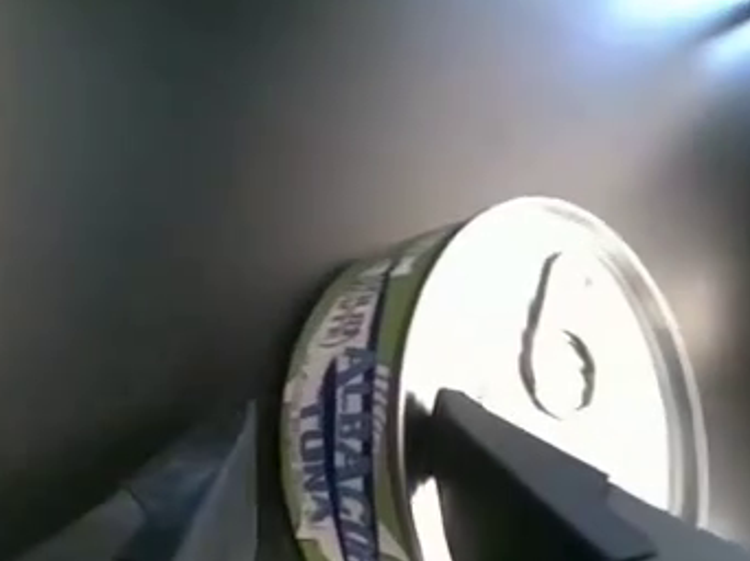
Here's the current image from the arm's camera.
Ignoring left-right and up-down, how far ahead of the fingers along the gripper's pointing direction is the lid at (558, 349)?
1.1 cm from the fingertips.
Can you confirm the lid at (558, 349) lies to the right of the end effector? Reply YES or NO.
YES.
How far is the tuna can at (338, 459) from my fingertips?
Estimated at 0.7 cm.
